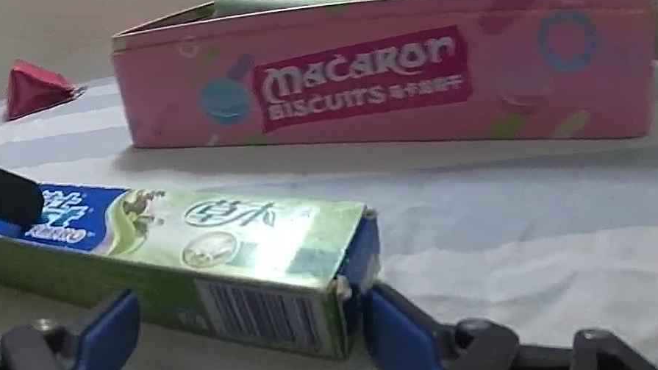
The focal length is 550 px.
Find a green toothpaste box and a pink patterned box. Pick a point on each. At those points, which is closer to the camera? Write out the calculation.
Green toothpaste box: at (262, 271), depth ≈ 13.2 cm
Pink patterned box: at (425, 62), depth ≈ 24.5 cm
Compare the depths: 13.2 < 24.5
Closer to the camera: green toothpaste box
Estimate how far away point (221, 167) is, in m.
0.287
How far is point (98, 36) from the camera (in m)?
0.646
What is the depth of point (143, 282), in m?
0.151
